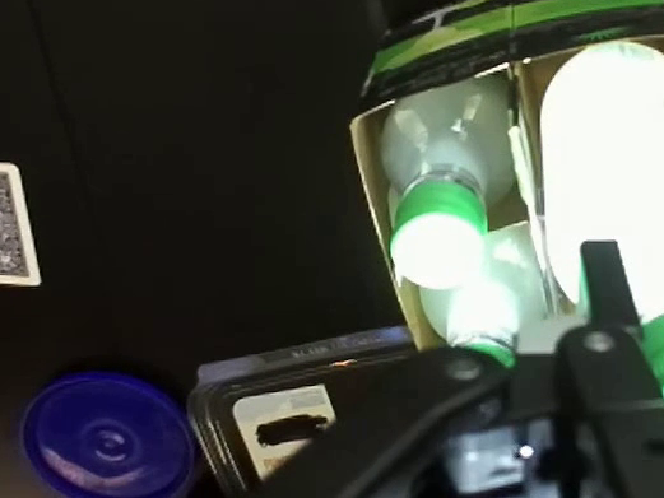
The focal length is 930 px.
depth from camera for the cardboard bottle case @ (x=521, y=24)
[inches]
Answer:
12.4 inches
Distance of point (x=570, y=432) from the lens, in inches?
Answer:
4.2 inches
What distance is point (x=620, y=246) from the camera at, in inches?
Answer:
6.6 inches
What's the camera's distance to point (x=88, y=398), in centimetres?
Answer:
51.7 centimetres
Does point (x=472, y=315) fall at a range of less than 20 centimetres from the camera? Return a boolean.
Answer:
False
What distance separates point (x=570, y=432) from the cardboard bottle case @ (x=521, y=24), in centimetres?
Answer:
23.3 centimetres
